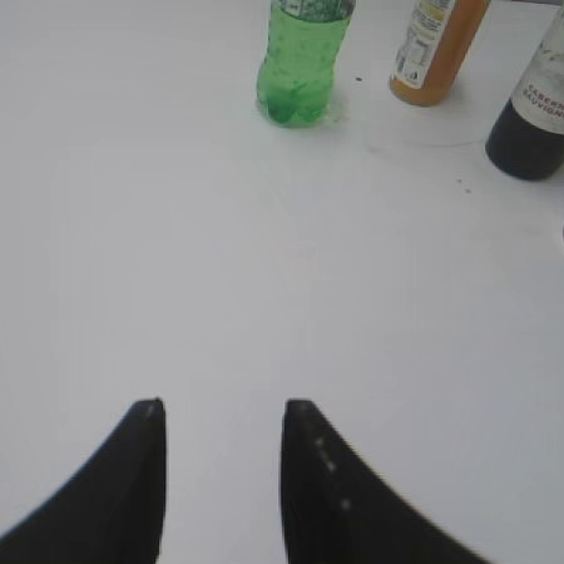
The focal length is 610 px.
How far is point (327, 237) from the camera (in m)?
0.410
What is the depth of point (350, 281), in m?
0.387
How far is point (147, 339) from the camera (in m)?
0.347
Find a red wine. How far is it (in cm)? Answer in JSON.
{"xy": [563, 93], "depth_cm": 38.8}
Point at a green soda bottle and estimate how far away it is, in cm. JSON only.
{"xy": [306, 28], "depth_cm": 40.9}
